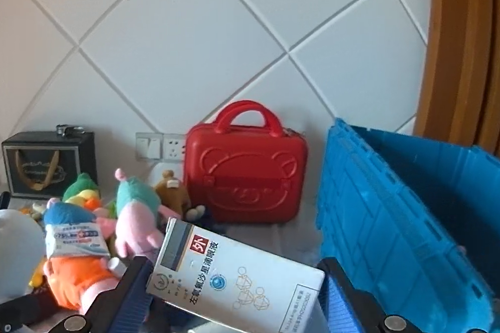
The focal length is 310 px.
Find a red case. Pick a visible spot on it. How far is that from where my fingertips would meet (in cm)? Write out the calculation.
Where the fingertips would meet: pixel (238, 265), depth ≈ 12.9 cm
Red case: pixel (245, 174), depth ≈ 70.7 cm
Ahead = object depth − fingertip depth = 70.7 − 12.9 = 57.8 cm
Right of the fingertips ≈ 2.2 cm
Down from the fingertips ≈ -5.1 cm
Distance = √(ahead² + right² + down²) = √(57.8² + 2.2² + (-5.1)²) = 58.1 cm
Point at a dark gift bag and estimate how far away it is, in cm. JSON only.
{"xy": [43, 163], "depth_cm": 72.7}
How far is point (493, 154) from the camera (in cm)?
81.4
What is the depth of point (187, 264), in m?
0.103
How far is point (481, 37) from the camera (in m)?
0.627
